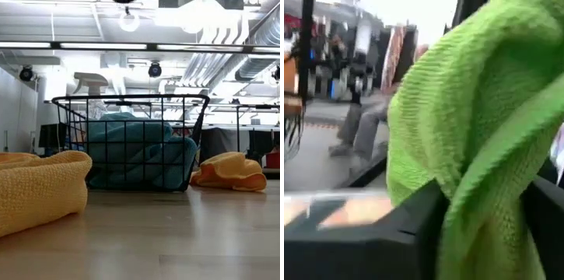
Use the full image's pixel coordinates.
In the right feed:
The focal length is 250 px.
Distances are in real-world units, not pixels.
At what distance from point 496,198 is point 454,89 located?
3.8cm

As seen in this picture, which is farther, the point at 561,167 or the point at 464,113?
the point at 561,167

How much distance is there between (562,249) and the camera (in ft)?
0.215

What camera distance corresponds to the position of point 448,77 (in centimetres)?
8.0

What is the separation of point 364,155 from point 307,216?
252.5 cm

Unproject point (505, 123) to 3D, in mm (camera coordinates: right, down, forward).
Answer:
(27, -5, 81)

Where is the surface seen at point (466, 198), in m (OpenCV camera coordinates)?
(0.013, 0.018, 0.077)

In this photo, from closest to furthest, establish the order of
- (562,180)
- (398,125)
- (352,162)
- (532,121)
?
(532,121) < (398,125) < (562,180) < (352,162)

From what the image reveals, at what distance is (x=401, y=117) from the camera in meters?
0.094

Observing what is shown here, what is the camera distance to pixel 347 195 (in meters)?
0.299

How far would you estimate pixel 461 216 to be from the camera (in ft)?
0.259

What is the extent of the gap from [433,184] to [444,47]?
4.7 cm

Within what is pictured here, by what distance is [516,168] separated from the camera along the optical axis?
0.257 ft

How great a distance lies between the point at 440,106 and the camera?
8.2 cm

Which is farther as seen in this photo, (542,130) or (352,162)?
(352,162)

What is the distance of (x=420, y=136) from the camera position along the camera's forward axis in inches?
3.61

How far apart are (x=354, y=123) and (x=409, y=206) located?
9.372ft
